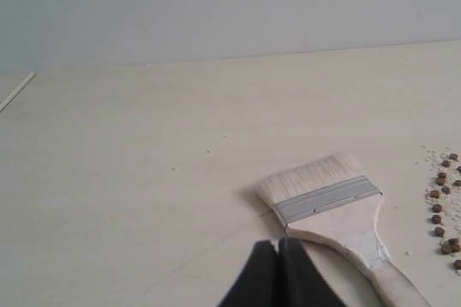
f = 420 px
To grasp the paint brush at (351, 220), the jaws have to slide right.
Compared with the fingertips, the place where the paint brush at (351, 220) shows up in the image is higher.
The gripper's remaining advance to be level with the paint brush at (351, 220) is 21.0 cm.
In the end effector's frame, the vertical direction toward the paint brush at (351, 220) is down.
